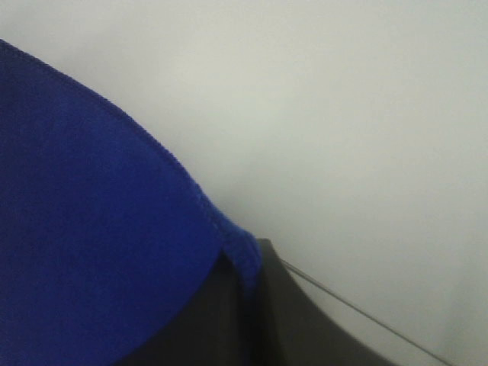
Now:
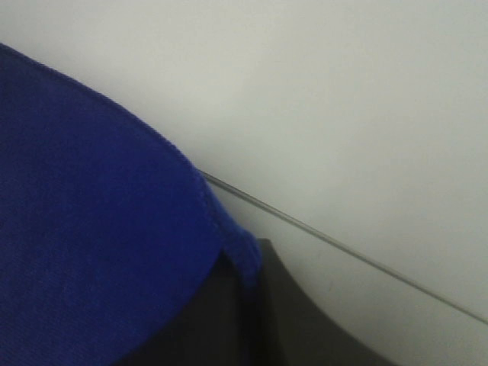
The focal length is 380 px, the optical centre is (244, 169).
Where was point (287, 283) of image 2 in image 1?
on the gripper
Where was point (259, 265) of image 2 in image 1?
on the gripper
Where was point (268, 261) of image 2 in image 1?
on the gripper
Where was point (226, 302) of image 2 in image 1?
on the gripper
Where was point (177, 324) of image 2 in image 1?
on the gripper
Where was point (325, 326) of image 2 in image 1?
on the gripper
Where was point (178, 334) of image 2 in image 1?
on the gripper
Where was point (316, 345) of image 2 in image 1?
on the gripper
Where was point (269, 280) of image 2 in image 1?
on the gripper
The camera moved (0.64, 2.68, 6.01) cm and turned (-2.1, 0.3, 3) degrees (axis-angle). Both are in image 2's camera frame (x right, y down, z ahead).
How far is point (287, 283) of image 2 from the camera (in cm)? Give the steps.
Match in image 1: it moves with the camera, so can't triangulate
Estimated depth ≈ 9.0 cm
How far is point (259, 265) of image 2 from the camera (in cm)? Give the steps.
Match in image 1: it moves with the camera, so can't triangulate
Estimated depth ≈ 9.9 cm
